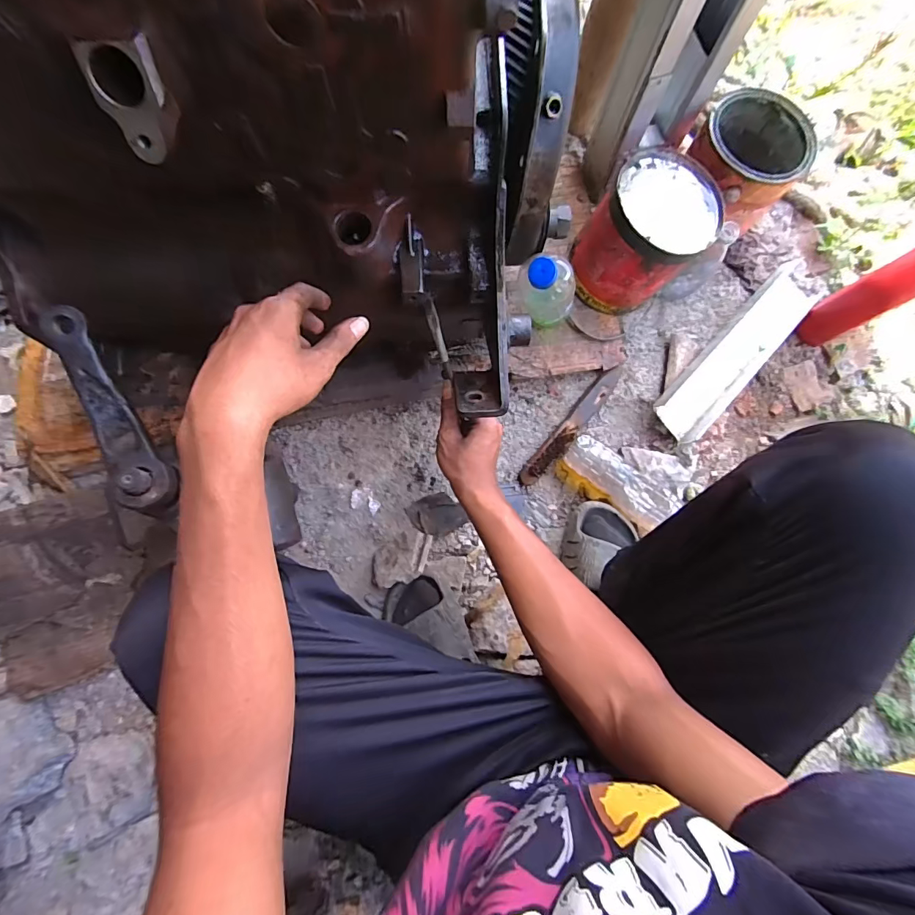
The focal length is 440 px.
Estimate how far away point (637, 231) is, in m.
0.568
